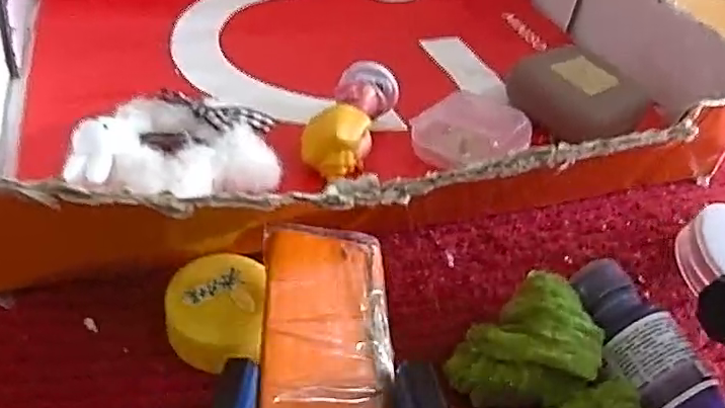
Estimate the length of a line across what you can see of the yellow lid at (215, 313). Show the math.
True size ≈ 3.1 cm
Edge pixels: (215, 253), (215, 375)
Size in the image = 375 - 253 = 122 px
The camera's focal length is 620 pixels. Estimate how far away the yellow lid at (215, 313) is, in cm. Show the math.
Depth = focal length · true size / size in the image = 620 · 3.1 / 122 = 15.8 cm
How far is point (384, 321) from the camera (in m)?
0.131
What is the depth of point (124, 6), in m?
0.269
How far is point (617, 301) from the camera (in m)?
0.152
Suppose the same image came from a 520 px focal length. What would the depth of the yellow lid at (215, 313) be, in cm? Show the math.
Depth = focal length · true size / size in the image = 520 · 3.1 / 122 = 13.2 cm
